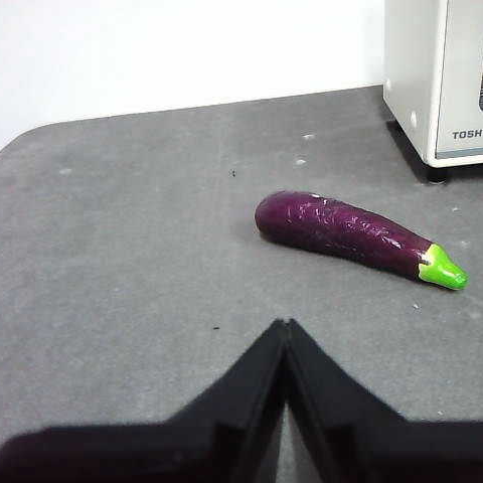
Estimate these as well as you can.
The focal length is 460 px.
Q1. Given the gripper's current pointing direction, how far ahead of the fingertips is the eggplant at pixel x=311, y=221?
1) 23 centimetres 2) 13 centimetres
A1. 1

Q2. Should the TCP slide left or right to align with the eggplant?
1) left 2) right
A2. 2

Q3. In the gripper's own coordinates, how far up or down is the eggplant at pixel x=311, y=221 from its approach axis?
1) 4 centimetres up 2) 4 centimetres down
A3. 2

